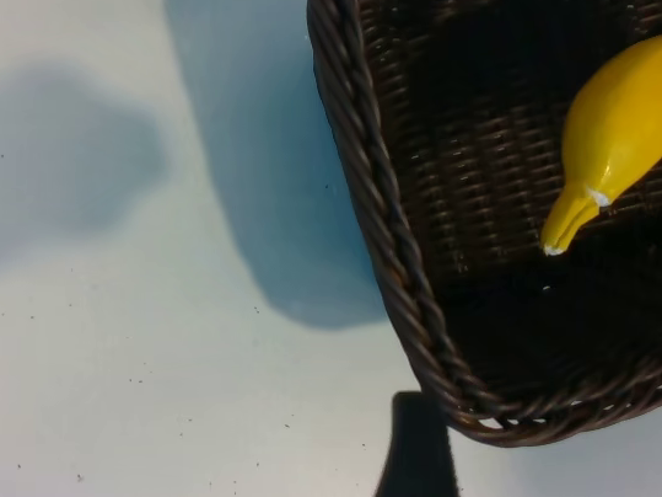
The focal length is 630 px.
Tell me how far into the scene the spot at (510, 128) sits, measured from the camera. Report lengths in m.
About 0.339 metres from the camera.
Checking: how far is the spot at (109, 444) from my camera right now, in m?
0.285 metres, roughly.
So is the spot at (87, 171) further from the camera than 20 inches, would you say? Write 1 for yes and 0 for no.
0
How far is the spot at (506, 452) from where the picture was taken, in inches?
It's 13.5 inches away.
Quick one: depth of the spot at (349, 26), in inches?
I'd estimate 8.5 inches.
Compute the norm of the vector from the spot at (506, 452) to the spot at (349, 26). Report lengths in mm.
I'd say 238 millimetres.
